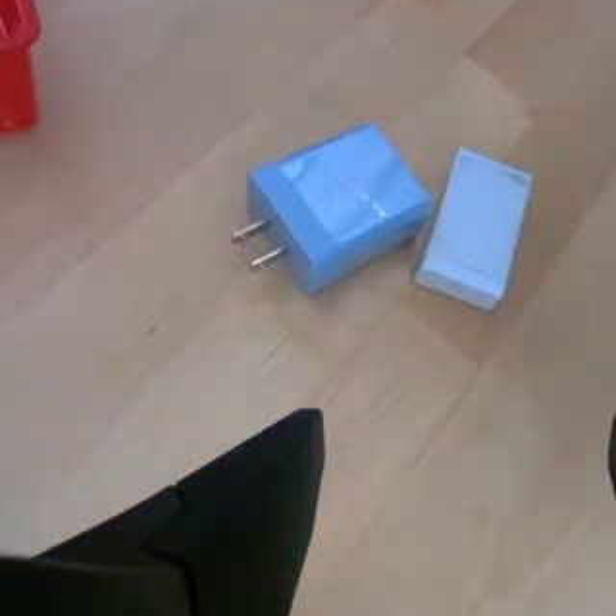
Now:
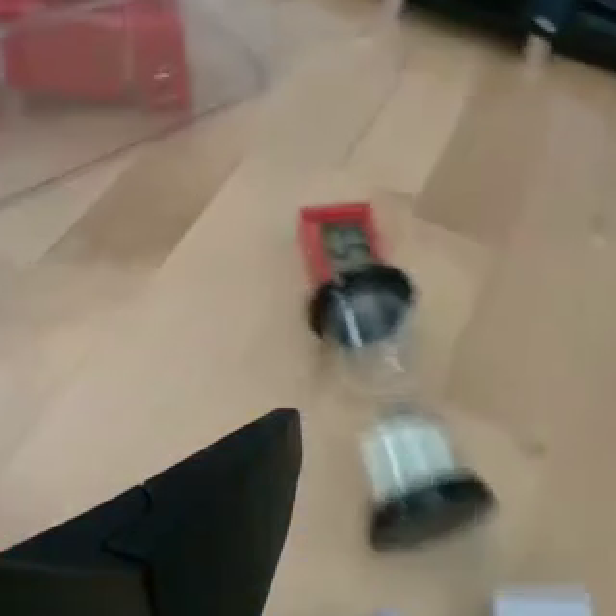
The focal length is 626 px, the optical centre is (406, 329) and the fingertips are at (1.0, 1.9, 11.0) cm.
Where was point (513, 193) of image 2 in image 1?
out of view
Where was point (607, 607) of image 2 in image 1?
[539, 215]
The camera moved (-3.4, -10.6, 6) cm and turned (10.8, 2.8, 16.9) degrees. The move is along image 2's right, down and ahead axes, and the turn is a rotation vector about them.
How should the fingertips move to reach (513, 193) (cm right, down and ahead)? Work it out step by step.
Match in image 1: out of view, so can't triangulate
Depth by eye ≈ 35.4 cm
Right of the camera = (x - centre x) · depth / focal length = (513 - 406) · 35.4 / 626 = 6.1 cm
Down from the camera = (y - centre y) · depth / focal length = (193 - 329) · 35.4 / 626 = -7.7 cm
Offset = (right, down, depth) - fingertips = (6.1, -7.7, 35.4) - (1.0, 1.9, 11.0) = (5.1, -9.6, 24.4) cm
Would closing now pinch that exact spot? no
